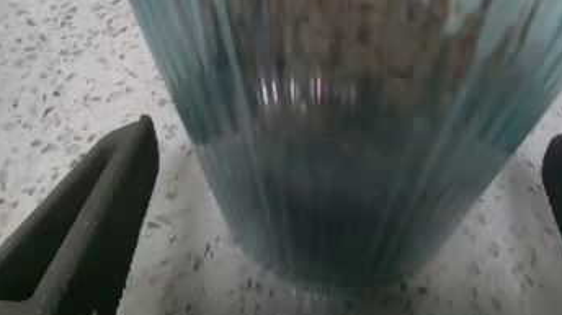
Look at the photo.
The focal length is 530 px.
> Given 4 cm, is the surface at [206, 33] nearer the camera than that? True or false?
False.
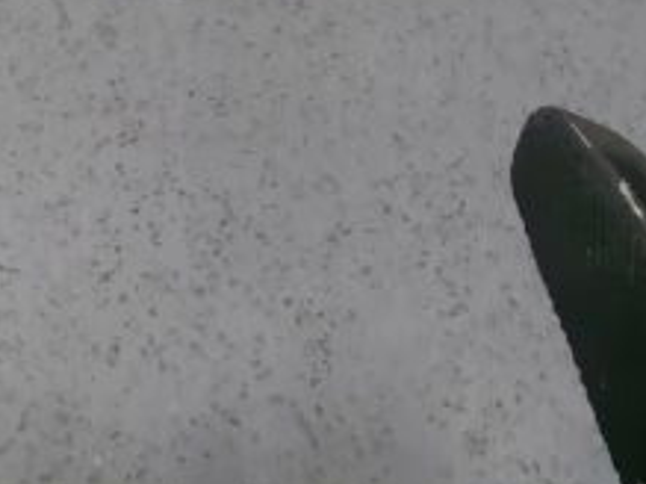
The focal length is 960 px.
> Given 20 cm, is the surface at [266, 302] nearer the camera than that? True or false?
False.
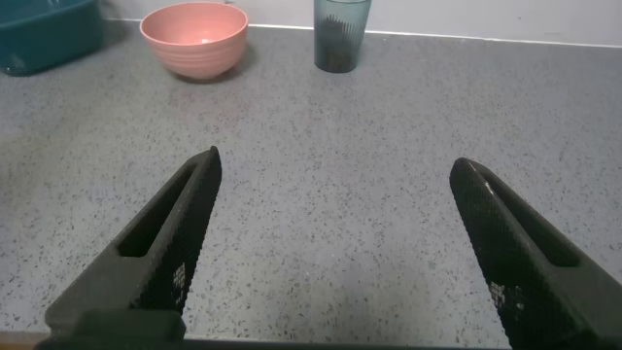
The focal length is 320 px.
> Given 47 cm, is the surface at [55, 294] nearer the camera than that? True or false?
True.
